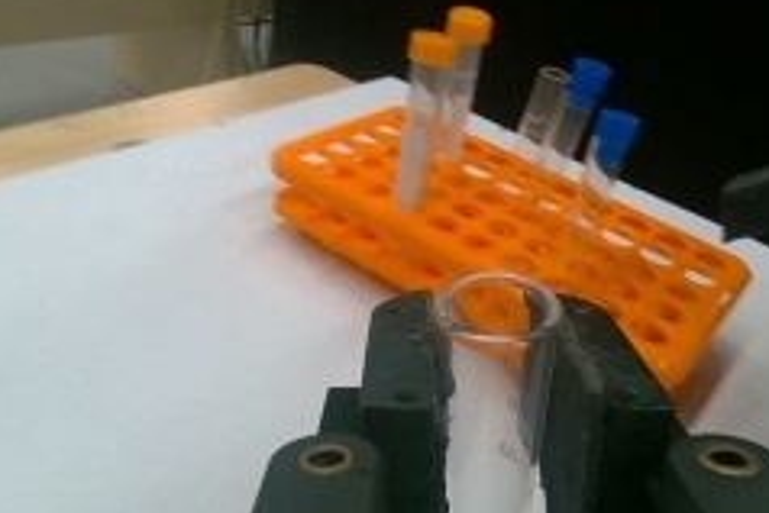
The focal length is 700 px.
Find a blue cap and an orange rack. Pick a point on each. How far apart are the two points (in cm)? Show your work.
Blue cap: pixel (615, 124), depth ~ 28.6 cm
Orange rack: pixel (657, 275), depth ~ 34.7 cm
Difference in the image plane ~ 6.8 cm
Depth difference = 34.7 - 28.6 = 6.1 cm
Distance = sqrt(difference in the image plane**2 + depth difference**2) = sqrt(6.8**2 + 6.1**2) = 9.1 cm
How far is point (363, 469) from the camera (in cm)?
7.2
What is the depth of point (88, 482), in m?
0.260
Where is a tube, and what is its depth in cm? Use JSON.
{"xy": [495, 308], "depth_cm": 9.5}
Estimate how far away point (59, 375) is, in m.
0.299
